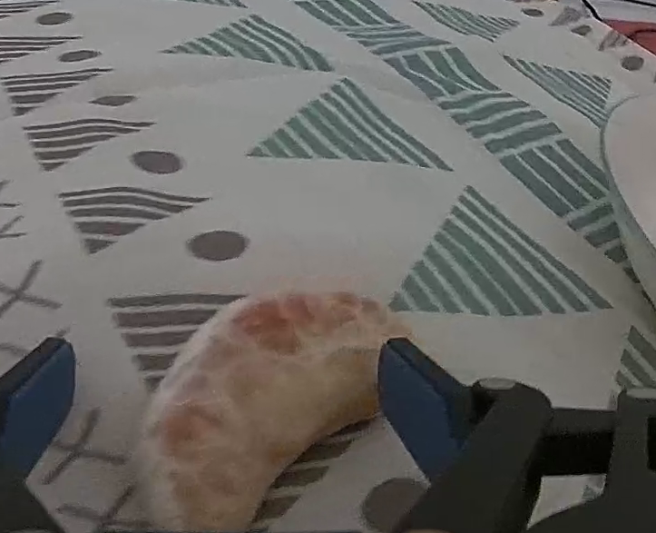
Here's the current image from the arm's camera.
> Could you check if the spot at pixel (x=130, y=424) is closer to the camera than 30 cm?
yes
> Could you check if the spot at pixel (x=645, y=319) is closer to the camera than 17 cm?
no
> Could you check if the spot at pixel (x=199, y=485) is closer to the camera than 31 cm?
yes
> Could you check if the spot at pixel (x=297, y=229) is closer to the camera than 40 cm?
yes
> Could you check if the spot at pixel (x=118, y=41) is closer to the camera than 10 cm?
no
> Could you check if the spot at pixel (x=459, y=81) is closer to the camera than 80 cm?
yes
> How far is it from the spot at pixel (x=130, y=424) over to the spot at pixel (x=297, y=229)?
8.9 cm
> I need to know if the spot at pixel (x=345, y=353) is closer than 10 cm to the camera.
no
